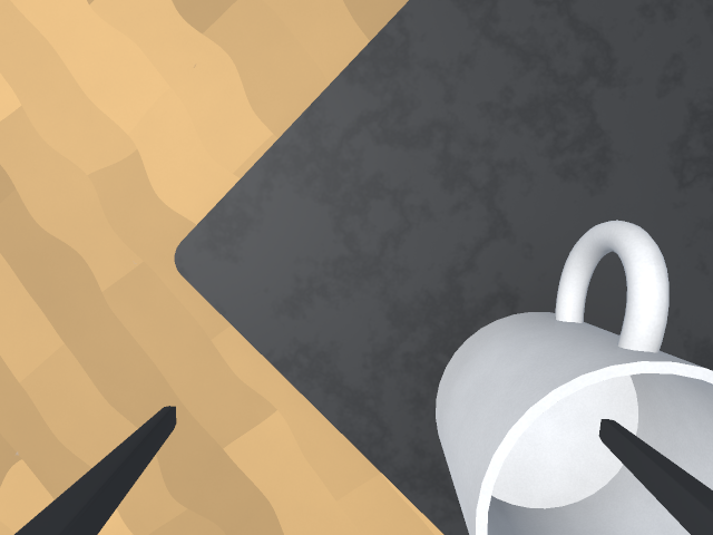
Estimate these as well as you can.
How far does the hand have to reach forward to get level with the mug (centimetres)? Just the number.
Answer: 8.3
Teleop check: in the wrist view, should I jog up or down to line up with the mug, and how far (centimetres)?
Answer: 5.3 down
Robot self-check: advance 6.5 centimeters in gripper direction; still short of pixel column 707, row 402? Answer yes or no.
Answer: no
How far does the arm still need to advance before the fingertips are even with pixel column 61, row 204 (centimetres)? Just the number.
Answer: 11.3
Does the direction the gripper faces take it within 3 centimeters of pixel column 409, row 194? Answer yes or no.
Answer: no
How much further along its pointing direction must the tool tip go to reach the level of pixel column 409, row 194 (centimetres)? Just the number.
Answer: 10.3
Q: in the tool frame, how should the end effector translate to align with pixel column 61, row 204 (centimetres)?
Answer: 13.9 to the left / 4.5 up
